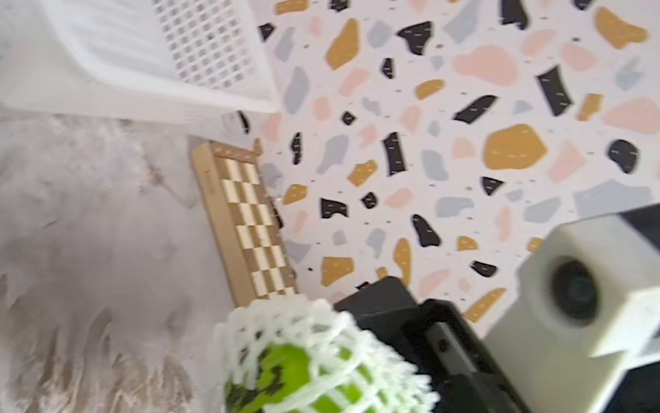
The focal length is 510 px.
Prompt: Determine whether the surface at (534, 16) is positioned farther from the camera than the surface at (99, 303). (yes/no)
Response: yes

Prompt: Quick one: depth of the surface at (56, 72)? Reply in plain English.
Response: 0.284 m, roughly.

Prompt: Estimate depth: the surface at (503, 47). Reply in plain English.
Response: 0.739 m.

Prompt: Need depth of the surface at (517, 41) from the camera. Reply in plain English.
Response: It's 0.736 m away.

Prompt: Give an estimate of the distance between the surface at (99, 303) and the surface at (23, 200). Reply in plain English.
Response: About 0.089 m.

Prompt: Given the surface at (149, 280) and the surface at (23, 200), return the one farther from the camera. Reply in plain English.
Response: The surface at (149, 280) lies farther out.

